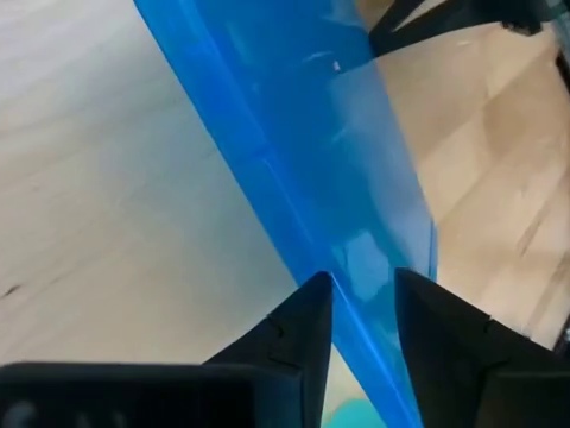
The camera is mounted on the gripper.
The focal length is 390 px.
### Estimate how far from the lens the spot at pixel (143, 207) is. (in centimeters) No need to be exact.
15 centimeters

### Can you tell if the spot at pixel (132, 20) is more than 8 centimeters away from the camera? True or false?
true

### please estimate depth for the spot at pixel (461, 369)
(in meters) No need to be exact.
0.06 meters

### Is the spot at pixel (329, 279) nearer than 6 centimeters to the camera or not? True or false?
false

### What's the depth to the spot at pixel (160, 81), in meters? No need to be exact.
0.15 meters

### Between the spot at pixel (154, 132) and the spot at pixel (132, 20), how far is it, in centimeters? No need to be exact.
4 centimeters

